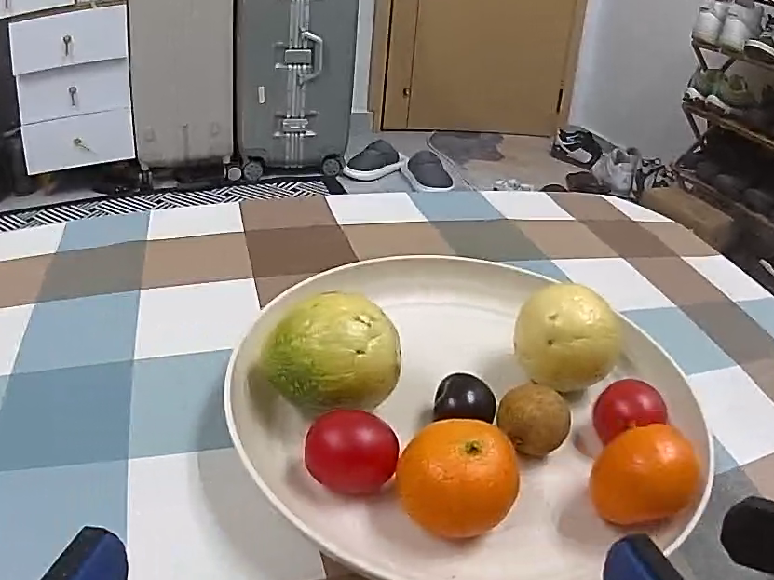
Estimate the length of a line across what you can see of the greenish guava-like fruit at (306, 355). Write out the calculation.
Actual span ≈ 5.7 cm
Edge pixels: (253, 362), (400, 344)
Span in pixels = √((400 - 253)² + (362 - 344)²) = 148 px
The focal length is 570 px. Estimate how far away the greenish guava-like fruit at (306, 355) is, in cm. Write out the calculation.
Distance = focal length × actual span / span in pixels = 570 × 5.7 / 148 = 22.0 cm
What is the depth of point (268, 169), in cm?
165.0
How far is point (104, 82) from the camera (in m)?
1.348
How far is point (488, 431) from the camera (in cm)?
18.3
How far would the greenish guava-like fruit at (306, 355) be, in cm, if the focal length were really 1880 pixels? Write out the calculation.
Distance = focal length × actual span / span in pixels = 1880 × 5.7 / 148 = 72.4 cm
